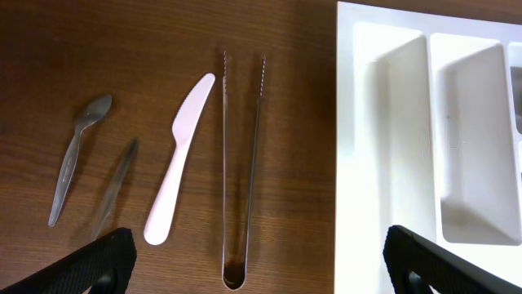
If a tool sweeps the white plastic knife at (180, 155) leftward in the camera image, does the white plastic knife at (180, 155) get closer to the metal spoon at (75, 155)?
Yes.
Would a person facing the camera see the metal spoon at (75, 155) to the left of the white plastic knife at (180, 155)?
No.
